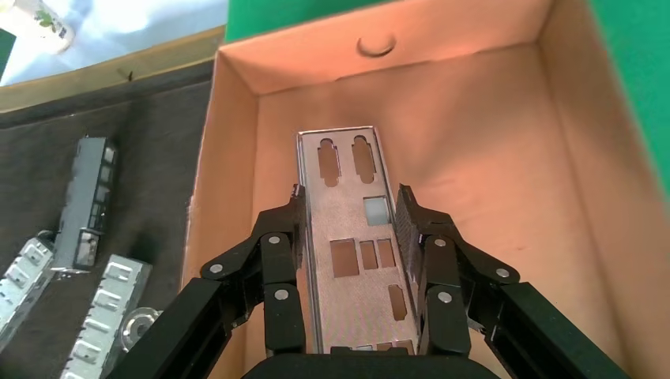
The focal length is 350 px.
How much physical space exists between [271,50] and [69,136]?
1.067 ft

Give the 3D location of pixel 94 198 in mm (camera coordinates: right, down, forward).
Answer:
(-233, 5, 329)

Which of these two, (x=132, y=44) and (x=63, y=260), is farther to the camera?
(x=132, y=44)

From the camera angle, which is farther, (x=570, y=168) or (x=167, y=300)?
(x=167, y=300)

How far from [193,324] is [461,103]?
8.10 inches

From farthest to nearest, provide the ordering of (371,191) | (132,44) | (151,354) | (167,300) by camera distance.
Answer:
(132,44) > (167,300) > (371,191) > (151,354)

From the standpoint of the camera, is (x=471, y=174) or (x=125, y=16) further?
(x=125, y=16)

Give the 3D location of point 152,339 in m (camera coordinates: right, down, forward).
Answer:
(-0.044, 0.035, 0.082)

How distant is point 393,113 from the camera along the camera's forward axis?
0.236 metres

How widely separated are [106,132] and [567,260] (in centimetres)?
45.1

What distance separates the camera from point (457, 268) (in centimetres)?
10.8

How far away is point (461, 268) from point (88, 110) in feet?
1.532

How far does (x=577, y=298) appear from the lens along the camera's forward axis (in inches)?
7.08

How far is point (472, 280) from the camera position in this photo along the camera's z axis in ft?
0.371

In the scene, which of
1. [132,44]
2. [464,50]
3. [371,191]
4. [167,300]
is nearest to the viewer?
[371,191]

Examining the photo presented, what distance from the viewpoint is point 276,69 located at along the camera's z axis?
0.246m

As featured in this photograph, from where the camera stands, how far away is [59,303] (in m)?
0.328

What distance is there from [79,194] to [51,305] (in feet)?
0.363

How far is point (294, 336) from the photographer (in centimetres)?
8.4

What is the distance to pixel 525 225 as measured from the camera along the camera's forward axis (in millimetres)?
196

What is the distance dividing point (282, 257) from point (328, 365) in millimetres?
47

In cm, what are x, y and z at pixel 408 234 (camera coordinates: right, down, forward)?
(3.1, 1.7, 14.5)

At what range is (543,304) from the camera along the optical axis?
0.095 m
